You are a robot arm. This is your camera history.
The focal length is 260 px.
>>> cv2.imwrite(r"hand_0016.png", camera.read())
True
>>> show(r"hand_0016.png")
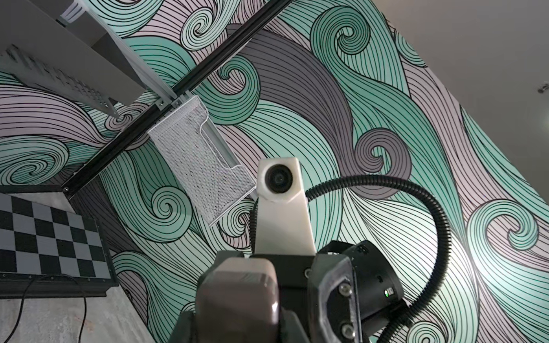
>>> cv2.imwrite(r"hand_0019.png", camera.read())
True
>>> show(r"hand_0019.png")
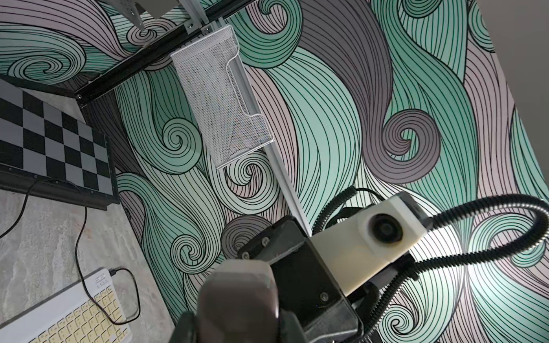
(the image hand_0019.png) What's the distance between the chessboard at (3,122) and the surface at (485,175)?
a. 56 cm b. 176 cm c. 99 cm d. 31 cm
c.
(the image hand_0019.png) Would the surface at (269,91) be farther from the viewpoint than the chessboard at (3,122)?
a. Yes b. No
a.
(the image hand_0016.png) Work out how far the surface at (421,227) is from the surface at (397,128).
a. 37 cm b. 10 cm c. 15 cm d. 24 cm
d.
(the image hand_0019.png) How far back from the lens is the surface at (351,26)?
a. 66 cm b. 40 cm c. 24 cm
a.
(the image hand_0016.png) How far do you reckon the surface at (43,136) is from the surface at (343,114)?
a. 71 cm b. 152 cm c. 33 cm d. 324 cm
a.
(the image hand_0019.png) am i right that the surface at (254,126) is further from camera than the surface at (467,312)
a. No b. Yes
a.
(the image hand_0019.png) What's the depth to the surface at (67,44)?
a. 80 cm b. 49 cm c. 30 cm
b.
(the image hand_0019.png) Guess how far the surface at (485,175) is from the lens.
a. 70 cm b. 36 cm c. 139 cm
a.
